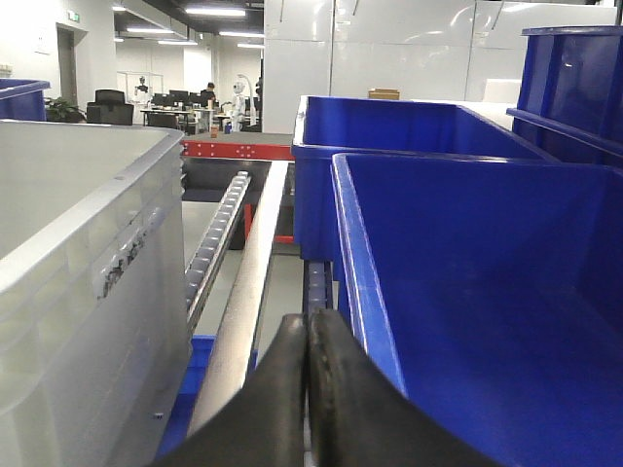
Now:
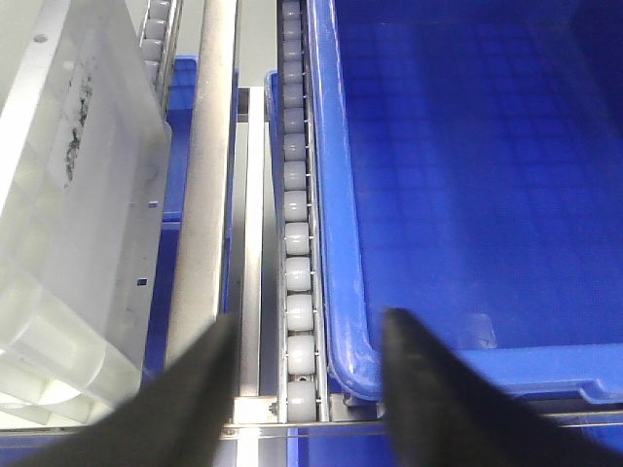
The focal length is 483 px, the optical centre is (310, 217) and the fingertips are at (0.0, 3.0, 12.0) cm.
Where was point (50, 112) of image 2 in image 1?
[107, 228]
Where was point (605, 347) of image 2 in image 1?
out of view
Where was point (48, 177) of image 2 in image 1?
[88, 276]
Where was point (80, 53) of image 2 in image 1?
[143, 211]
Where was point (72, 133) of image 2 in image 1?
[118, 262]
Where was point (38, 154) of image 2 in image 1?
[89, 247]
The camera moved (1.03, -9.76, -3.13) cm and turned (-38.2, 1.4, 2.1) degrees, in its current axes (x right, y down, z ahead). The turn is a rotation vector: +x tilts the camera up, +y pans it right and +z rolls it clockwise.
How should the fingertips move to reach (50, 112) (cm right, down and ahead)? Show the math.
In image 1: (107, 228)
Lens distortion: small
Corrected for the turn = (107, 228) rotated by (38.2, -1.4, -2.1) degrees = (34, -137)
Disparity in y = -137 − 112 = -249 px
Pixels from centre = -137 − 217 = -354 px
Depth = (focal length × move down − pixels from centre × move ahead) ÷ disparity = (483 × (-9.76) − (-354) × (-3.13)) ÷ (-249) = (-4714.08 − 1108.02) ÷ (-249) = -5822.1 ÷ (-249) = 23.4 cm
Right of the camera = (x − centre x) × depth ÷ focal length = (50 − 310) × 23.4 ÷ 483 = -12.6 cm
Down from the camera = (y − centre y) × depth ÷ focal length = (112 − 217) × 23.4 ÷ 483 = -5.1 cm
Offset = (right, down, depth) − fingertips = (-12.6, -5.1, 23.4) − (0.0, 3.0, 12.0) = (-12.6, -8.1, 11.4) cm
Would closing now pinch that exact spot? no
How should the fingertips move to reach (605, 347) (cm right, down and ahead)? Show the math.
In image 1: out of view, so can't triangulate
Estimated depth ≈ 22.8 cm
Right of the camera = (x − centre x) × depth ÷ focal length = (605 − 310) × 22.8 ÷ 483 = 13.9 cm
Down from the camera = (y − centre y) × depth ÷ focal length = (347 − 217) × 22.8 ÷ 483 = 6.1 cm
Offset = (right, down, depth) − fingertips = (13.9, 6.1, 22.8) − (0.0, 3.0, 12.0) = (13.9, 3.1, 10.8) cm
Would closing now pinch that exact spot? no
